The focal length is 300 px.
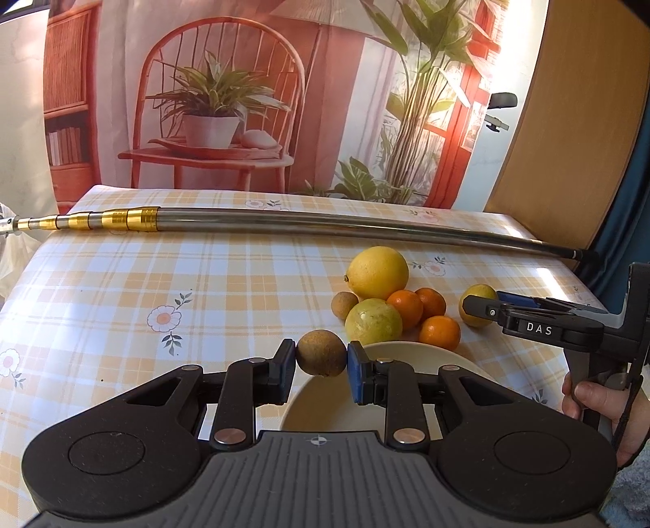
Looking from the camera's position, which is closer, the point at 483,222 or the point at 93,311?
the point at 93,311

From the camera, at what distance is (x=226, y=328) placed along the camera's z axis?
0.773ft

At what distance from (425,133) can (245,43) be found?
0.482 m

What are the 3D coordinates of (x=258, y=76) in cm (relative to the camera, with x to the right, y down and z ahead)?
(-13.2, -43.1, 55.4)

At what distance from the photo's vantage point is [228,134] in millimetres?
630

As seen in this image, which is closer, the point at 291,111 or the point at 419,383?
the point at 419,383

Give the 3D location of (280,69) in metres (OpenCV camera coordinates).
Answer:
(-0.084, -0.445, 0.550)

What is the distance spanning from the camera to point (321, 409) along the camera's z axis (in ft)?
0.591

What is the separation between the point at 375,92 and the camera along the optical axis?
609mm

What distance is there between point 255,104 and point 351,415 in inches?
25.46

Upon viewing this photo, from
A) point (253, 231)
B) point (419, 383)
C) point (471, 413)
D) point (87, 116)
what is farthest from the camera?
point (87, 116)

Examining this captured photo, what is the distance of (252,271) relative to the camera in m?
0.297

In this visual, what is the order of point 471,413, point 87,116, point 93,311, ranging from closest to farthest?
point 471,413 → point 93,311 → point 87,116

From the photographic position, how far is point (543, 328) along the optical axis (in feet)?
0.551

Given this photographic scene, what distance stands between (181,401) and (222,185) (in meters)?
0.713

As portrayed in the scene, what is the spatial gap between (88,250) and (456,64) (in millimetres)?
828

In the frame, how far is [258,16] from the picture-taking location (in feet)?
1.509

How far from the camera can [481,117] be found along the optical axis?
2.145ft

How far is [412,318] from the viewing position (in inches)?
9.80

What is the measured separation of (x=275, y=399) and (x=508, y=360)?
0.867 feet

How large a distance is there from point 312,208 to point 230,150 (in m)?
0.357

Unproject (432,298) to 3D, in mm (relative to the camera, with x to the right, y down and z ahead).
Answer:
(104, 23, 266)
